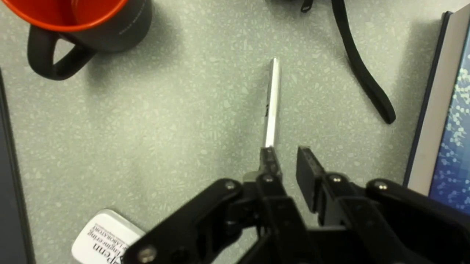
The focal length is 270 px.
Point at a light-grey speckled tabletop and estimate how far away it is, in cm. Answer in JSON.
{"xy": [198, 113], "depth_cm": 25.0}
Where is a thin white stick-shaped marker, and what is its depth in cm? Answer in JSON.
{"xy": [273, 99], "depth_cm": 24.9}
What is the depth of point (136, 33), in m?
0.217
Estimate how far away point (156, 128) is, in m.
0.248
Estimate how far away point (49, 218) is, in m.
0.243
